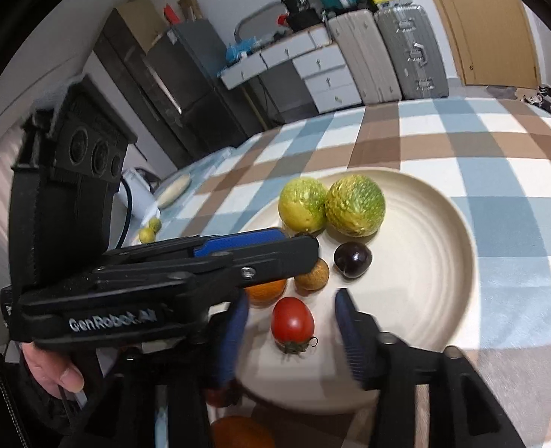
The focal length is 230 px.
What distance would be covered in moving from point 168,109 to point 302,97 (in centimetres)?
187.1

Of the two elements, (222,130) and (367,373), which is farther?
(222,130)

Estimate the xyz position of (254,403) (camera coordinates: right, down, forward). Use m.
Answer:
(-0.020, 0.142, 0.143)

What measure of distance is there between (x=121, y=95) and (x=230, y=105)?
7.158 ft

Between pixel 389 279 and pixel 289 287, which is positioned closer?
pixel 389 279

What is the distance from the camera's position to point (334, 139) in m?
0.395

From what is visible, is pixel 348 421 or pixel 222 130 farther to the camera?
pixel 222 130

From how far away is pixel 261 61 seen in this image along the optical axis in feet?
5.962

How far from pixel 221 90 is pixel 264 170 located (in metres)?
2.447

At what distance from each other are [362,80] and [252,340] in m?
2.061

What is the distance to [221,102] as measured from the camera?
2.371m

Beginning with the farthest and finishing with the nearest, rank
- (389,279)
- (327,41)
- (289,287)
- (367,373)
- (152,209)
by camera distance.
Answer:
(327,41) → (152,209) → (289,287) → (389,279) → (367,373)

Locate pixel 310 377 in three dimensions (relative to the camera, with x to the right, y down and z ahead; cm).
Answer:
(2.3, 10.8, 13.5)

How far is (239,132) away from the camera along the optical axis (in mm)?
2630

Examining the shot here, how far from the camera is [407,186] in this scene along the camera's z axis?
195 mm

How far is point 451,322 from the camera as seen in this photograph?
0.101 m

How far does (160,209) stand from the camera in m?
1.005

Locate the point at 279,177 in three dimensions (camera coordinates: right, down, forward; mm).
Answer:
(6, -77, 382)

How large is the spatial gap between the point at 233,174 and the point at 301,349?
426 mm

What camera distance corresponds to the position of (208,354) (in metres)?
0.075

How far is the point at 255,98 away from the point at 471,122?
9.310 feet

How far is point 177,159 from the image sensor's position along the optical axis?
11.736ft

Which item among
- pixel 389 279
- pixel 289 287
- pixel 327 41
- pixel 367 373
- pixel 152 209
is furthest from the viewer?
pixel 327 41
